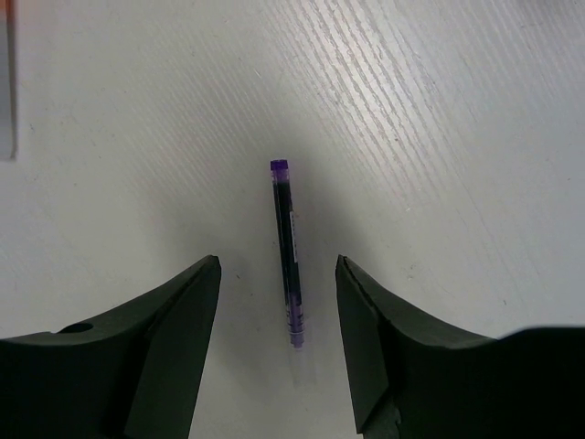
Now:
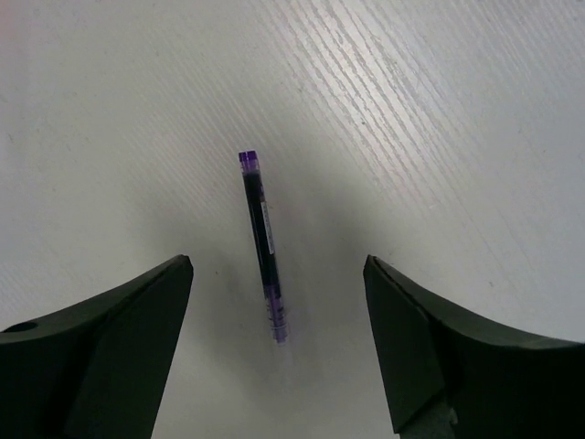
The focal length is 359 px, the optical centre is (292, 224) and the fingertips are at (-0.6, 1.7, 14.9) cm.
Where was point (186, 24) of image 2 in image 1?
[225, 25]
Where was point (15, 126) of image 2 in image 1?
[38, 117]
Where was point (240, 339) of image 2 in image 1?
[258, 342]
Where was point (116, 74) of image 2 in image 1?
[148, 71]
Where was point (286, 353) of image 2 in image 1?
[303, 358]
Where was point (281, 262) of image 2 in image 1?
[303, 270]
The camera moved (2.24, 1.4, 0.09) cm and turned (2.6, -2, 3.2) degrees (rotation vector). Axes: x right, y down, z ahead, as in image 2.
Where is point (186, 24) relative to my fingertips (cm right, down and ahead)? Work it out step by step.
In image 1: (225, 25)
Lens distortion: small
Corrected for the turn = (225, 25) rotated by (-2.6, 2, -3.2) degrees = (229, 50)
Shift in x = 229 - 186 = 43 px
Pixels from centre = 229 - 292 = -63 px
Depth = (focal length * move right - pixels from centre * move ahead) / shift = (359 * 2.24 - (-63) * 0.09) / 43 = (804.16 - (-5.67)) / 43 = 809.83 / 43 = 18.8 cm
Right of the camera = (x - centre x) * depth / focal length = (186 - 292) * 18.8 / 359 = -5.6 cm
Down from the camera = (y - centre y) * depth / focal length = (24 - 224) * 18.8 / 359 = -10.5 cm
From the fingertips = (right, down, depth) - fingertips = (-5.6, -10.5, 18.8) - (-0.6, 1.7, 14.9) = (-5.0, -12.2, 3.9) cm
Between the fingers? no
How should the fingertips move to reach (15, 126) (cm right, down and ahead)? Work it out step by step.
In image 1: (38, 117)
Lens distortion: small
Corrected for the turn = (38, 117) rotated by (-2.6, 2, -3.2) degrees = (54, 150)
Shift in x = 54 - 15 = 39 px
Pixels from centre = 54 - 292 = -238 px
Depth = (focal length * move right - pixels from centre * move ahead) / shift = (359 * 2.24 - (-238) * 0.09) / 39 = (804.16 - (-21.42)) / 39 = 825.58 / 39 = 21.2 cm
Right of the camera ≈ -16.6 cm
Down from the camera ≈ -5.9 cm
From the fingertips = (right, down, depth) - fingertips = (-16.6, -5.9, 21.2) - (-0.6, 1.7, 14.9) = (-16.0, -7.6, 6.3) cm
Between the fingers? no
